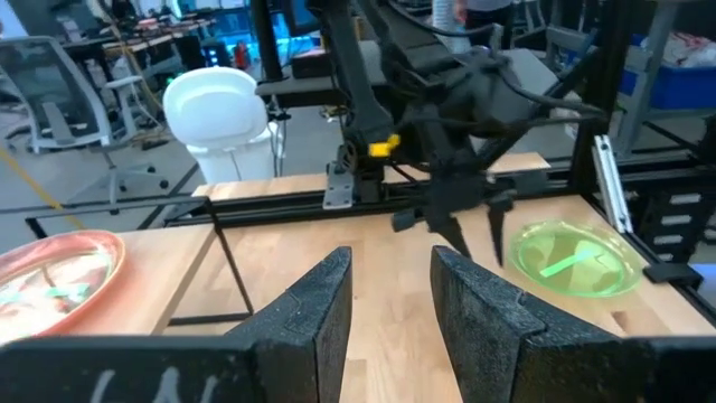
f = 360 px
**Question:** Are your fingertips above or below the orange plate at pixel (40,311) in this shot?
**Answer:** above

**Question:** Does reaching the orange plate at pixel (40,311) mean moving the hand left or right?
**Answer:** left

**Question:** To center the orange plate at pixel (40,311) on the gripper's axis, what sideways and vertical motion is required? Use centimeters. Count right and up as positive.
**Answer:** [-27.8, -13.0]

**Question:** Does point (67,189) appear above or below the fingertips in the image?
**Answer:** above

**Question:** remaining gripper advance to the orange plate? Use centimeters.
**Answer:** 15.3

